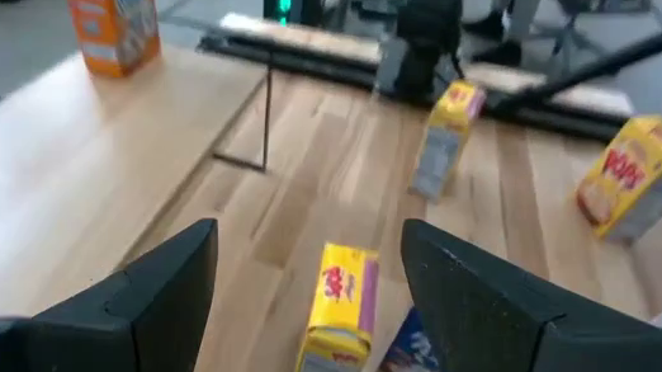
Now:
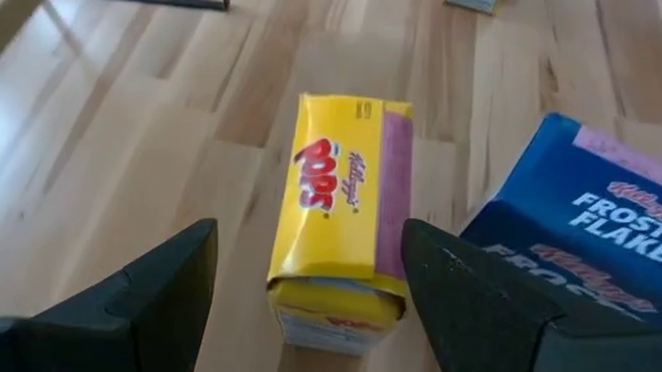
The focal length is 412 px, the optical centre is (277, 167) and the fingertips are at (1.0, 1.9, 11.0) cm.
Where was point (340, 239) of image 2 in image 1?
[343, 312]
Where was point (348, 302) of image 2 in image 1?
[344, 343]
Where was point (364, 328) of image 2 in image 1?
[350, 361]
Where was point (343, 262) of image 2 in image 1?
[344, 322]
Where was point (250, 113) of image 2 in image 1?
[276, 244]
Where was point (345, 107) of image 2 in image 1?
[347, 252]
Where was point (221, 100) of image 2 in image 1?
[256, 233]
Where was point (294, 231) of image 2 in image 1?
[322, 306]
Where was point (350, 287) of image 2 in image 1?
[346, 334]
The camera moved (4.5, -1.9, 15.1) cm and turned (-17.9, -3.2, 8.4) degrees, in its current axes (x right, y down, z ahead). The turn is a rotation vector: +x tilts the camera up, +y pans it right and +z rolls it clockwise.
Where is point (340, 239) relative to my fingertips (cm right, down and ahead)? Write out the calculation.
Match in image 1: (343, 312)
Lens distortion: small
Without the rotation = (343, 312) rotated by (17.9, 3.2, -8.4) degrees = (373, 167)
Shift in y = 167 − 239 = -72 px
Pixels from centre = 167 − 167 = 0 px
Depth = (focal length × move down − pixels from centre × move ahead) / shift = (412 × (-1.9) − 0 × 15.1) / (-72) = (-782.8 − 0) / (-72) = -782.8 / (-72) = 10.9 cm
Right of the camera = (x − centre x) × depth / focal length = (340 − 277) × 10.9 / 412 = 1.7 cm
Down from the camera = (y − centre y) × depth / focal length = (239 − 167) × 10.9 / 412 = 1.9 cm
Offset = (right, down, depth) − fingertips = (1.7, 1.9, 10.9) − (1.0, 1.9, 11.0) = (0.7, 0.0, -0.1) cm
Between the fingers? yes
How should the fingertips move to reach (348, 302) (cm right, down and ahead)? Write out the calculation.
Match in image 1: (344, 343)
Lens distortion: small
Without the rotation = (344, 343) rotated by (17.9, 3.2, -8.4) degrees = (377, 194)
Shift in y = 194 − 302 = -108 px
Pixels from centre = 194 − 167 = 27 px
Depth = (focal length × move down − pixels from centre × move ahead) / shift = (412 × (-1.9) − 27 × 15.1) / (-108) = (-782.8 − 407.7) / (-108) = -1190.5 / (-108) = 11.0 cm
Right of the camera = (x − centre x) × depth / focal length = (348 − 277) × 11.0 / 412 = 1.9 cm
Down from the camera = (y − centre y) × depth / focal length = (302 − 167) × 11.0 / 412 = 3.6 cm
Offset = (right, down, depth) − fingertips = (1.9, 3.6, 11.0) − (1.0, 1.9, 11.0) = (0.9, 1.7, 0.0) cm
Between the fingers? maybe
